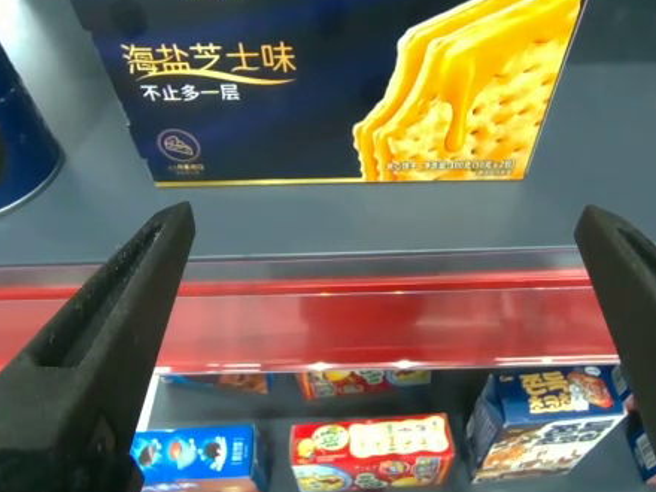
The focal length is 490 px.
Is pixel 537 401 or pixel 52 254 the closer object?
pixel 52 254

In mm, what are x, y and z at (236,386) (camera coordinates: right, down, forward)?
(-102, 157, 545)

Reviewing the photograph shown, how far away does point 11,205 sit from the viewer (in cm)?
20.3

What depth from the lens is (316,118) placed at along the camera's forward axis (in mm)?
180

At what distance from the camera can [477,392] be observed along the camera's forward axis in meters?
0.515

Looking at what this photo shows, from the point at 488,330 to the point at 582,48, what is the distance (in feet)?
0.594

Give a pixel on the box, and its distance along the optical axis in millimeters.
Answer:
(360,81), 169 millimeters

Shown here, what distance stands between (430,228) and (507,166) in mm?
43

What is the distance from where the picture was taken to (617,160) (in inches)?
8.14

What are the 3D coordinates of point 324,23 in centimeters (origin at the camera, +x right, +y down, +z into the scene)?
(-0.1, -7.0, 15.3)

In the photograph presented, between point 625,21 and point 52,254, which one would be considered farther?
point 625,21

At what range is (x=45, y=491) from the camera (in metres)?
0.067

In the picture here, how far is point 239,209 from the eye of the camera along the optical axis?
19.8cm

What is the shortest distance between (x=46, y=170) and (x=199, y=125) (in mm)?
79

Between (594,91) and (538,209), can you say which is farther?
(594,91)

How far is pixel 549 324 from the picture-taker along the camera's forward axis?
18.0 cm

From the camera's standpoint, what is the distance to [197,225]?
19.4cm

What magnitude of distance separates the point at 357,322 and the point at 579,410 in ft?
0.935
